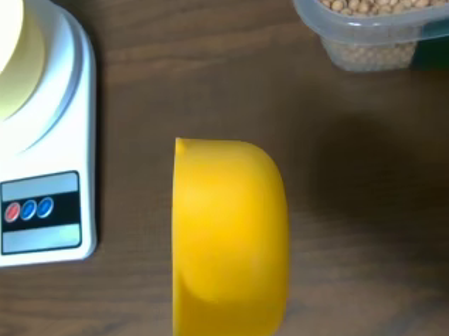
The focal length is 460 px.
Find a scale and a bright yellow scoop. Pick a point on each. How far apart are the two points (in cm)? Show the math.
Scale: pixel (7, 176), depth ≈ 34.4 cm
Bright yellow scoop: pixel (231, 221), depth ≈ 10.1 cm
Offset in the image plane ≈ 13.9 cm
Depth offset = 34.4 - 10.1 = 24.3 cm
Total distance = √(offset in the image plane² + depth offset²) = √(13.9² + 24.3²) = 28.0 cm
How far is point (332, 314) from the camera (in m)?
0.271
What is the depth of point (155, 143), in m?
0.335
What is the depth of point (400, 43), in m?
0.255
